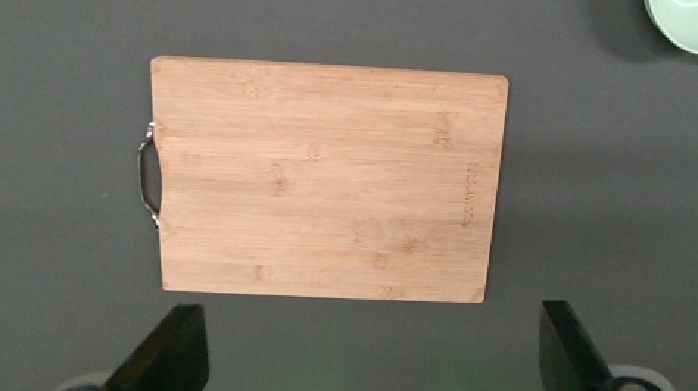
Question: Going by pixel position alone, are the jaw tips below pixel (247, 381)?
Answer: No.

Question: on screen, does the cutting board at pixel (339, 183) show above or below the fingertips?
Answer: The cutting board at pixel (339, 183) appears above the fingertips in the picture.

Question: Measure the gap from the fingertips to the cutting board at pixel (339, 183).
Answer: The fingertips are 39.4 cm from the cutting board at pixel (339, 183).

